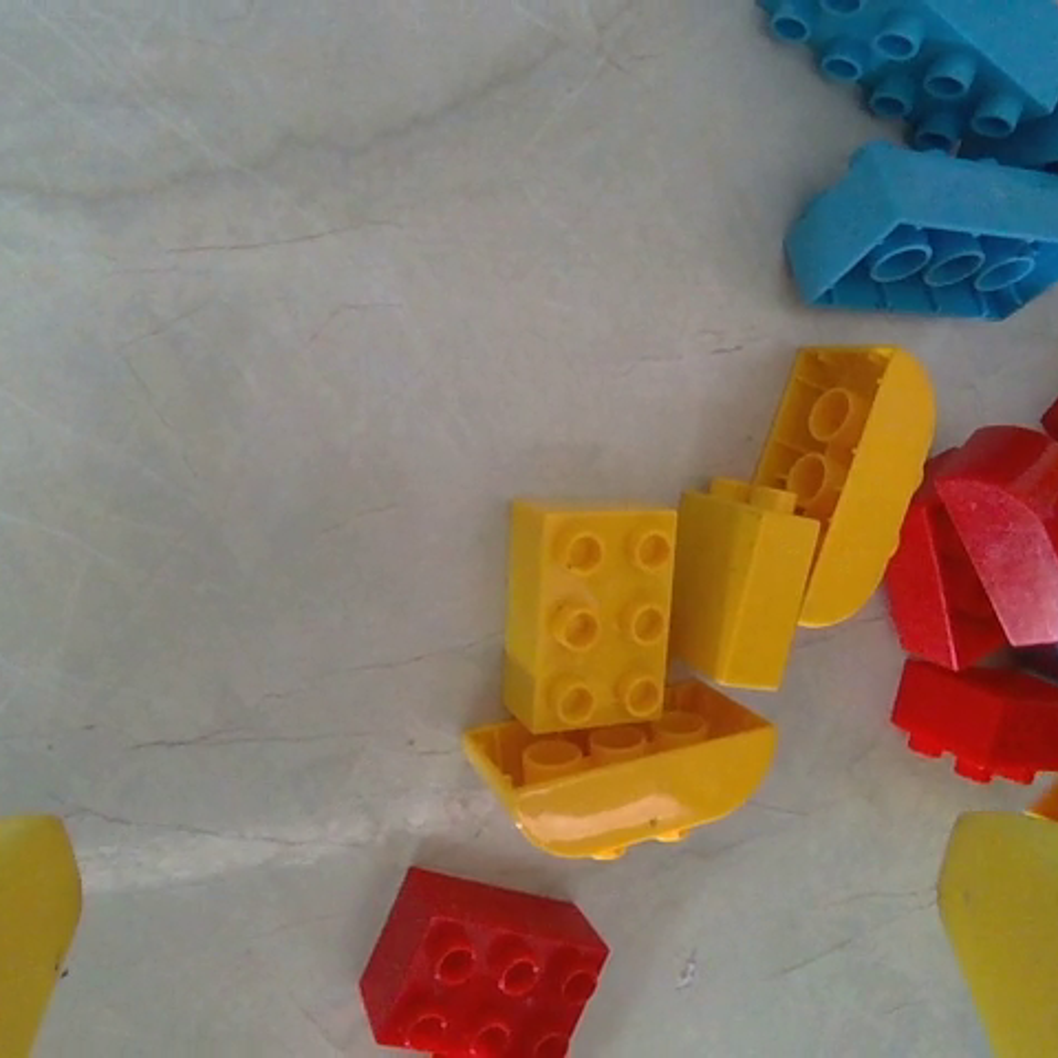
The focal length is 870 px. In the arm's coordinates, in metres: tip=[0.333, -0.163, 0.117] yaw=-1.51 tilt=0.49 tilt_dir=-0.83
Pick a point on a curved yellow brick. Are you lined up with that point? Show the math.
Curved yellow brick: pixel (854, 428)
Going straight down, the gripper lands at: (326, 634)
Offset right in the image: about 0.111 m
Offset up in the image: about 0.041 m
Image right, in the arm's axes = (cos(yaw), sin(yaw)) = (cos(-1.51), sin(-1.51)) = (0.061, -0.998)
Image up, in the arm's axes = (-sin(yaw), cos(yaw)) = (0.998, 0.061)
Move = offset right * image right + offset up * image up = 0.111 * (0.061, -0.998) + 0.041 * (0.998, 0.061) = (0.048, -0.108) m
New position = tip + move = (0.333, -0.163) + (0.048, -0.108) = (0.381, -0.271) m
Distance to move = sqrt(0.048^2 + (-0.108)^2) = 0.118 m
Lined up (within 0.02 m)? 0.118 >= 0.02, so no
